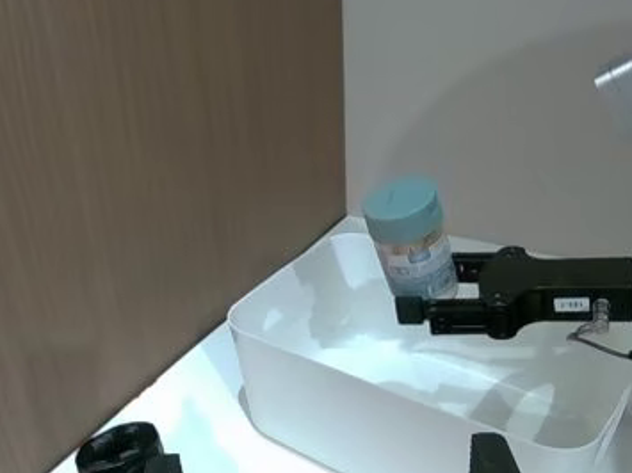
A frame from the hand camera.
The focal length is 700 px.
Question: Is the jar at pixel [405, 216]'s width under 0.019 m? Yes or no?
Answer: No.

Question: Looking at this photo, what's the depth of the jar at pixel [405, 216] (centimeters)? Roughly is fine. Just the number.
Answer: 43

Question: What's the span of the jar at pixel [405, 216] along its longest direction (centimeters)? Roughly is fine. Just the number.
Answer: 8

